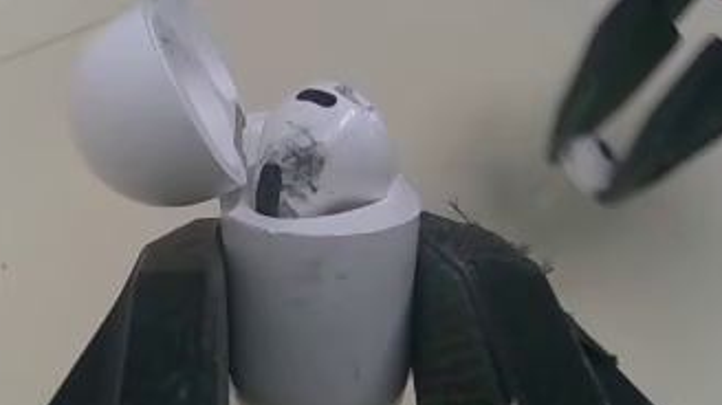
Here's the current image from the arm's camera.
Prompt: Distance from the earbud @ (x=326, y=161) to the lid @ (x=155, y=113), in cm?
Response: 1.6

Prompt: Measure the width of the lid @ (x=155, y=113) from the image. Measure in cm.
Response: 1.7

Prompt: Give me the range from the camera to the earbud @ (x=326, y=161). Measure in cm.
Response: 7.8

